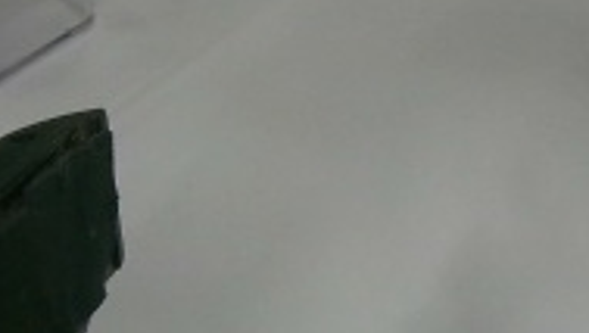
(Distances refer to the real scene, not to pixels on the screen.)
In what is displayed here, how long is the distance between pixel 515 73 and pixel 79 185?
19.5 centimetres

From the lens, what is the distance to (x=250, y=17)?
251mm

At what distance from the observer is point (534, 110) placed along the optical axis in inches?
9.22

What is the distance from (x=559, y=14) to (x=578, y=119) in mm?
61

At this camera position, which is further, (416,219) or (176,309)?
(416,219)

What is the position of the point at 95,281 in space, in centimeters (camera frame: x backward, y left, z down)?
(-9.2, 2.5, 1.5)

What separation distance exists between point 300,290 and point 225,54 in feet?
0.305

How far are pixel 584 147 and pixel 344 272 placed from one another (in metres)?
0.100

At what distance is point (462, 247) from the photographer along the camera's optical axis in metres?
0.197

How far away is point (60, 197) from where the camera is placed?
84 mm

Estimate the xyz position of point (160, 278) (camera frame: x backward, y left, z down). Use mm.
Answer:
(-184, 34, 29)

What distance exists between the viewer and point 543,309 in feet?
0.609

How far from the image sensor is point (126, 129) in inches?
8.43

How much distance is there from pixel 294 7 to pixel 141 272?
12.0 centimetres

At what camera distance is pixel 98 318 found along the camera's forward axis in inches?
6.95

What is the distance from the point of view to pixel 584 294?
19.0 cm

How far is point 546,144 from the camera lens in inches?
8.82

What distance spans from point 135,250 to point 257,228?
0.033m

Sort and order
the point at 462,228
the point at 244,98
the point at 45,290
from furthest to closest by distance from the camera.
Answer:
the point at 244,98, the point at 462,228, the point at 45,290

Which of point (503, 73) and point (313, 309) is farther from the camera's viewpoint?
point (503, 73)

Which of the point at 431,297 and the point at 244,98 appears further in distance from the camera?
the point at 244,98

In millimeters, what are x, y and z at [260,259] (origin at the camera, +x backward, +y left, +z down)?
(-190, 9, 25)

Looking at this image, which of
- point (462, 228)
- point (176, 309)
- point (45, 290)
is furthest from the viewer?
point (462, 228)
